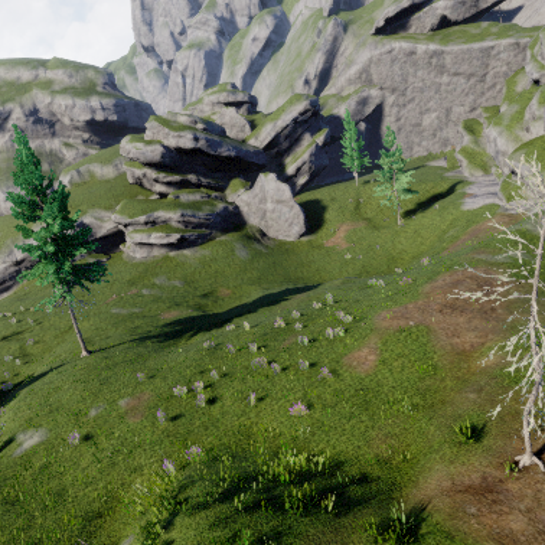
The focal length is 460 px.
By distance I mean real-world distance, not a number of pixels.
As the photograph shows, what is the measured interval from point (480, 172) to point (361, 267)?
74.3 ft

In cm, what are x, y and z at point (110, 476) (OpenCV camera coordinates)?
(-663, 822, 1821)

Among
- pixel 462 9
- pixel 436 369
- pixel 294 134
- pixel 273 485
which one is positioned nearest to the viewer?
pixel 273 485

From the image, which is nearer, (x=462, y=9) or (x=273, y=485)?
(x=273, y=485)

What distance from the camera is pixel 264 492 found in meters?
14.6

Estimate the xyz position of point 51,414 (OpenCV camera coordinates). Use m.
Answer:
(-11.70, 7.44, 23.22)

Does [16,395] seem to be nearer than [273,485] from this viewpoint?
No

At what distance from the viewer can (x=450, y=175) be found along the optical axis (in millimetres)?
61798

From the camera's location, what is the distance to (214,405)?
21.4 meters

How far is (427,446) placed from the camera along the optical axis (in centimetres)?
1594

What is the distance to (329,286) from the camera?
39.6 metres

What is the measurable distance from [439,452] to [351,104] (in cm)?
6596

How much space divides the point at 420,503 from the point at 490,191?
4307cm

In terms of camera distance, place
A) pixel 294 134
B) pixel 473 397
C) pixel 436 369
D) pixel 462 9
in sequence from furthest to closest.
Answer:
pixel 462 9
pixel 294 134
pixel 436 369
pixel 473 397

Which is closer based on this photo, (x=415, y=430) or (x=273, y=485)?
(x=273, y=485)

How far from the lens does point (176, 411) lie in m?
21.5

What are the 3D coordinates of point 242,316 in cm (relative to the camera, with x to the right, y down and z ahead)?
(-247, 333, 3551)

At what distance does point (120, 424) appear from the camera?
2120 cm

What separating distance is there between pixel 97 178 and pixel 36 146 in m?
16.1

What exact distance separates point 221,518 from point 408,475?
245 inches

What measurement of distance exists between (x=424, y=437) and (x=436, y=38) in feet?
225

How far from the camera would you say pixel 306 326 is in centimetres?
2867

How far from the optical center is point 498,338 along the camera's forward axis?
20518 mm
